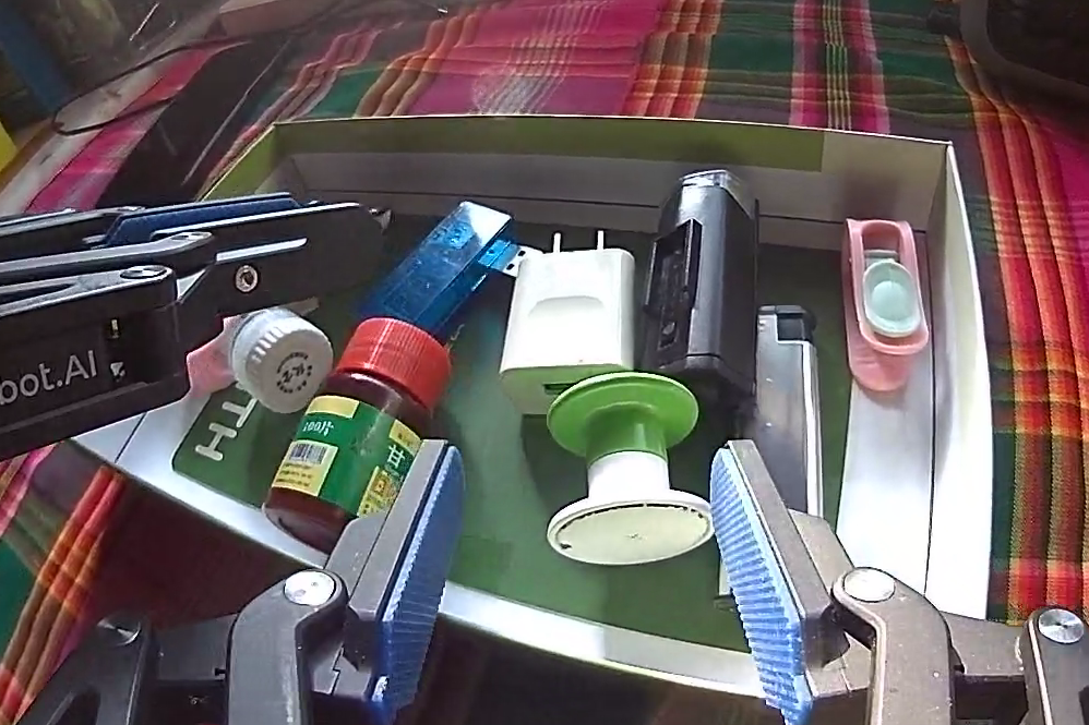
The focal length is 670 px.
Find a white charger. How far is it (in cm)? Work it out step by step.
Position in the image: (571, 322)
Edges: (507, 323), (634, 323)
Span in pixels = 634 - 507 = 127 px
Actual span ≈ 3.2 cm
Distance = focal length × actual span / span in pixels = 670 × 3.2 / 127 = 16.9 cm
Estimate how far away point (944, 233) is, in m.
0.17
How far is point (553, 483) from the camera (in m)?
0.16
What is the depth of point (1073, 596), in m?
0.11
